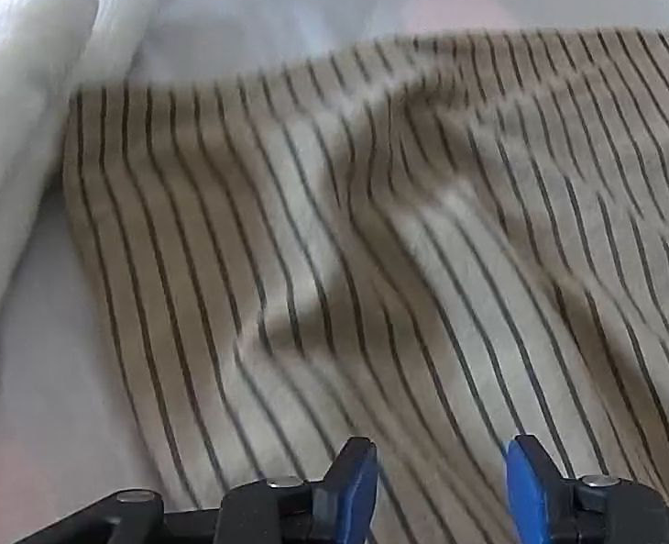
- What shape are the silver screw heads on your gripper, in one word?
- Round
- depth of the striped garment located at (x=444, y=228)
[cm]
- Roughly 25.7 cm.
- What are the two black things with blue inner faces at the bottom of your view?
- Your gripper's fingers
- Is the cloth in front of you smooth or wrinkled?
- It is wrinkled, with several raised folds.
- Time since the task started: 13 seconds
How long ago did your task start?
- 13 seconds ago
